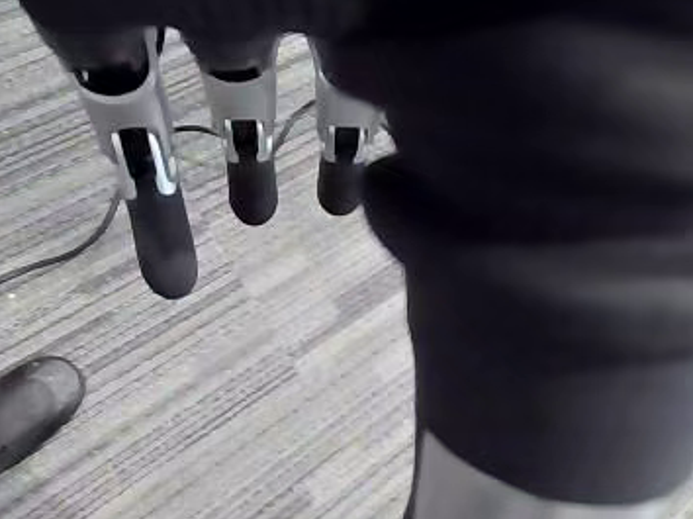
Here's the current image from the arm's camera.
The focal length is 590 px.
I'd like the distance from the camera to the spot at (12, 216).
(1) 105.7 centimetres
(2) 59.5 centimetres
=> 2
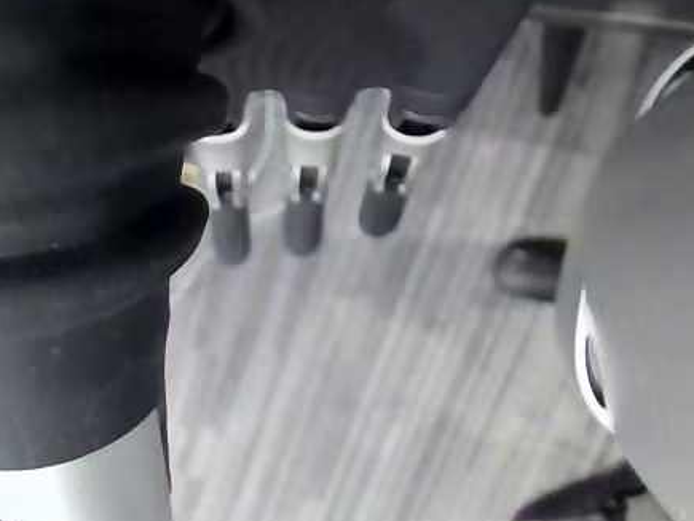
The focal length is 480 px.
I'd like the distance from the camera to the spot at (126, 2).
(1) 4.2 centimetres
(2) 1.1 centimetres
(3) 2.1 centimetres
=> 1
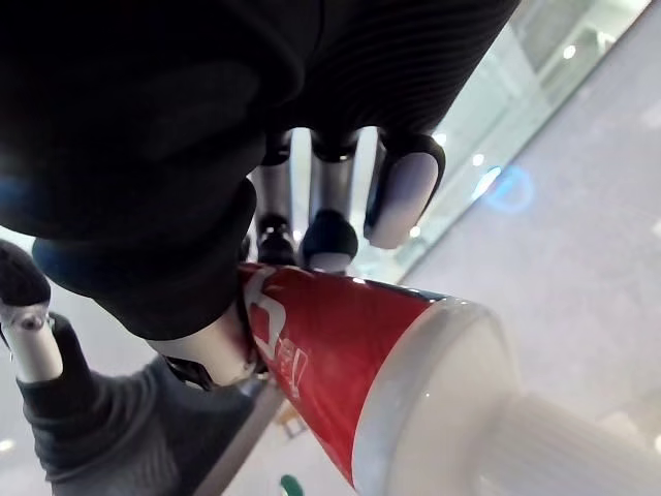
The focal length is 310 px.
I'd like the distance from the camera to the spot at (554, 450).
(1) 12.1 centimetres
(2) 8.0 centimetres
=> 2
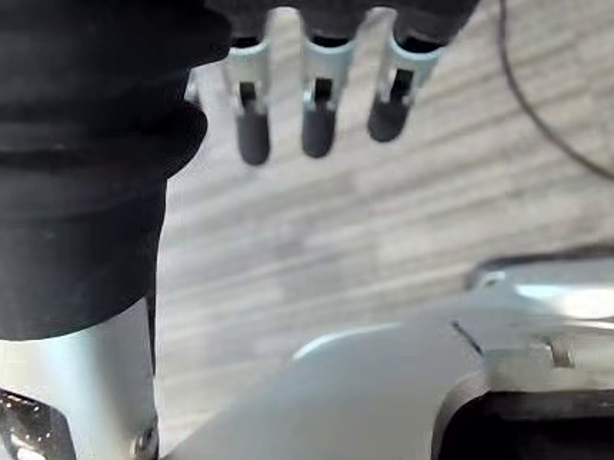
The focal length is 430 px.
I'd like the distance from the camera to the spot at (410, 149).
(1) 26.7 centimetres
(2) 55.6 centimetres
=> 2
